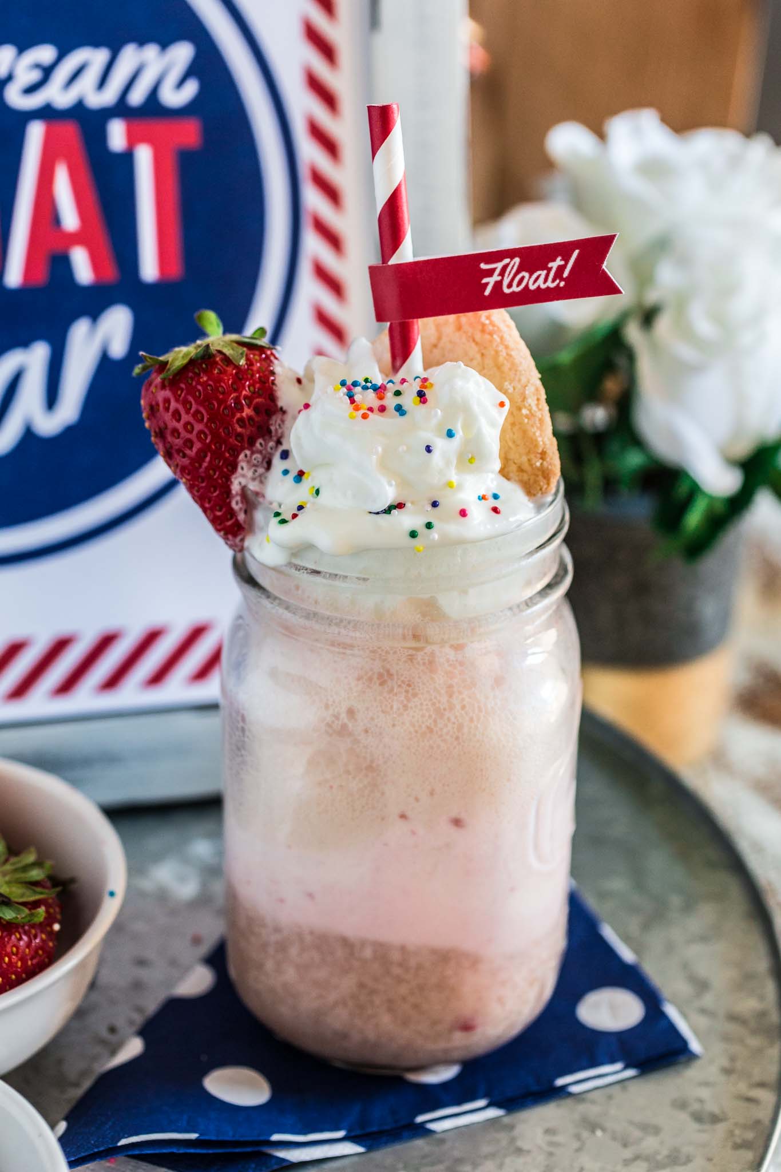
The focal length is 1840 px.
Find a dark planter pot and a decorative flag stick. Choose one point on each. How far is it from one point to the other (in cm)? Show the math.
Dark planter pot: pixel (653, 628), depth ≈ 61.2 cm
Decorative flag stick: pixel (393, 224), depth ≈ 41.5 cm
Gap across the image ≈ 12.9 cm
Depth gap = 61.2 - 41.5 = 19.7 cm
Total distance = √(gap across the image² + depth gap²) = √(12.9² + 19.7²) = 23.5 cm
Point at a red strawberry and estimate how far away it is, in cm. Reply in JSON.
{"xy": [215, 420], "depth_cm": 41.3}
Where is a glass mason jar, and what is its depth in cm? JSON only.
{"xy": [400, 795], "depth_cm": 42.5}
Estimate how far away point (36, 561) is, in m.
0.530
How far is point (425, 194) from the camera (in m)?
0.528
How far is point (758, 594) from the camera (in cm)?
72.9
